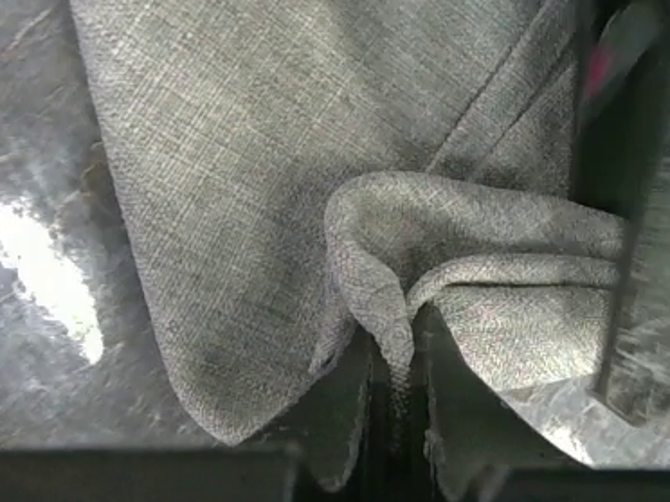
(1) How far from the camera would you say the spot at pixel (190, 227) is? (Unit: meters) Just the number.
Solution: 0.147
(2) Give me the depth of the spot at pixel (663, 398). (Unit: meters) Just the number.
Solution: 0.120
(3) What is the range offset of the spot at pixel (245, 18) behind the spot at pixel (667, 191)? (Unit: meters) Just the number.
Solution: 0.044
(4) How far is the spot at pixel (629, 411) from me, looking through this camera? (Unit: meters) Just the number.
Solution: 0.125
(5) In the actual world, the spot at pixel (76, 53) is how far from the spot at pixel (663, 398)? (Unit: meters) Just the number.
Solution: 0.127
(6) The spot at pixel (629, 411) and the spot at pixel (190, 227): distance? (Unit: meters) Just the number.
Solution: 0.092
